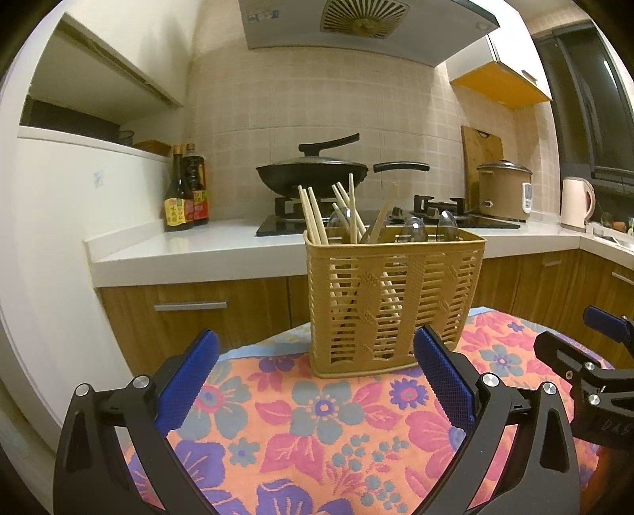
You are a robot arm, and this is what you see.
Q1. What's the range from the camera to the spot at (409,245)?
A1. 19.5 centimetres

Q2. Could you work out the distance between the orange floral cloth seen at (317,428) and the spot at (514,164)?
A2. 108.3 centimetres

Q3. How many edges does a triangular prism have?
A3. A triangular prism has nine edges.

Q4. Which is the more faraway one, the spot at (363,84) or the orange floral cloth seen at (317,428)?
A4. the spot at (363,84)

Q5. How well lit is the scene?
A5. Brightly and fairly evenly lit.

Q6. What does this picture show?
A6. A robot gripper's view of a kitchen, with a plastic basket of utensils on a flowery cloth in front of a counter and stove.

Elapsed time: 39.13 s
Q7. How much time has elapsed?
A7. The elapsed time is 39.13 seconds.

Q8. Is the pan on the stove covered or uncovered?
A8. Covered with a lid.

